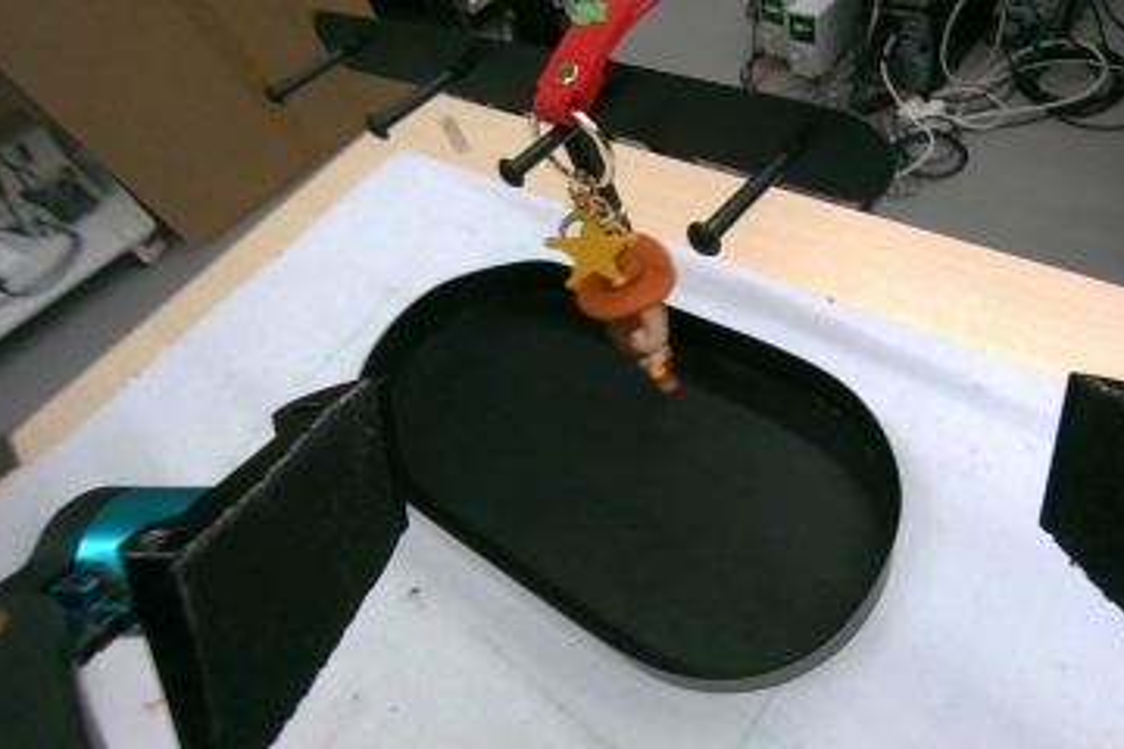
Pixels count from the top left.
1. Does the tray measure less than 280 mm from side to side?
Yes
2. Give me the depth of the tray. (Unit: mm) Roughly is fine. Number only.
317
